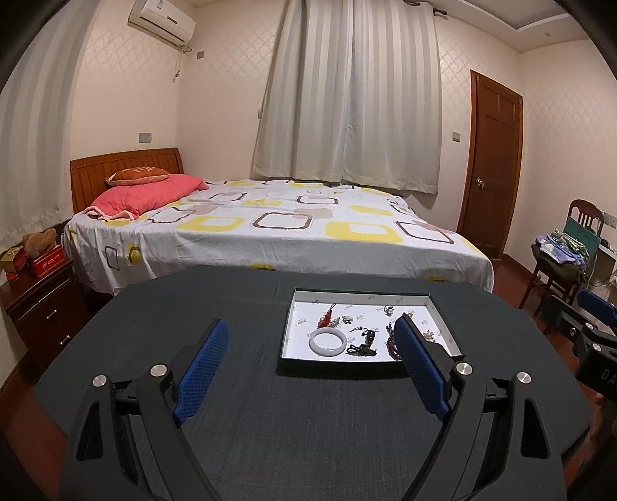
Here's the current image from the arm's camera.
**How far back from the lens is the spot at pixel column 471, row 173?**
Somewhere near 1819 millimeters.

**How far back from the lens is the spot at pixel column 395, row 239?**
Somewhere near 734 millimeters.

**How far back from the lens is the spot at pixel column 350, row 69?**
Somewhere near 1506 millimeters.

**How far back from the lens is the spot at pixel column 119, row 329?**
Somewhere near 372 millimeters.

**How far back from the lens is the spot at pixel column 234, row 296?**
Somewhere near 551 millimeters.

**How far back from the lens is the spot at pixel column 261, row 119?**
Somewhere near 1780 millimeters.

